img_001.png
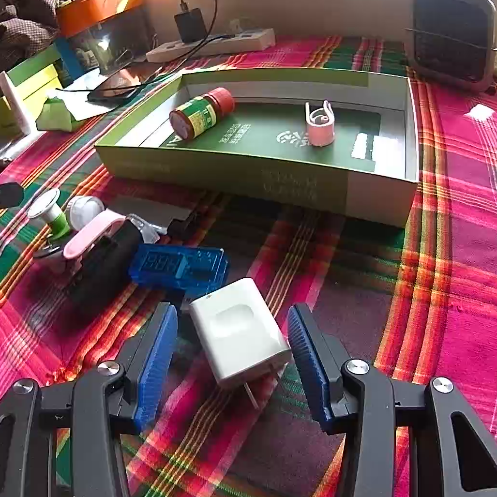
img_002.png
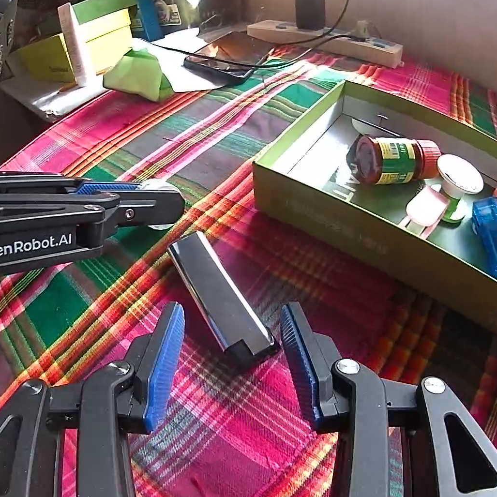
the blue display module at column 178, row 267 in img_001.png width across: 25 millimetres
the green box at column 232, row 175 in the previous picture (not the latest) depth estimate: 184 millimetres
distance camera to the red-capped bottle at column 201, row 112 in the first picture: 240 millimetres
